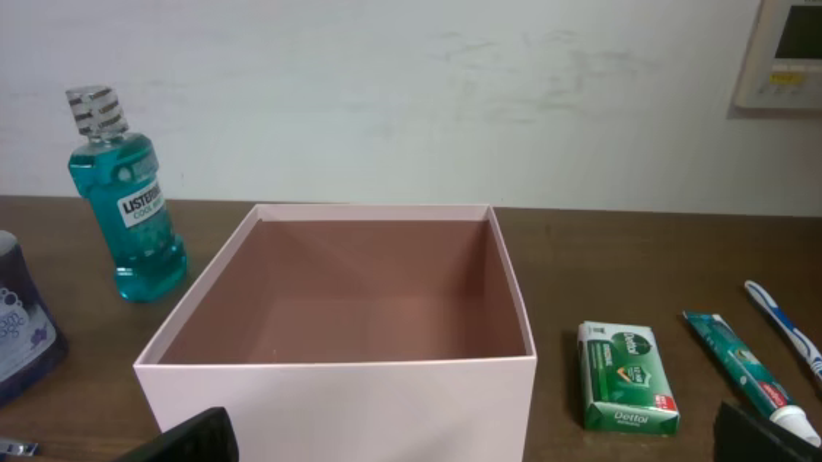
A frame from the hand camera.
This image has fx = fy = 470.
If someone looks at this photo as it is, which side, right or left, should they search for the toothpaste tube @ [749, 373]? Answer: right
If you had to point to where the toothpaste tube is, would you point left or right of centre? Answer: right
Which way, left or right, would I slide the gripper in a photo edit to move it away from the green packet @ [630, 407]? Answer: left
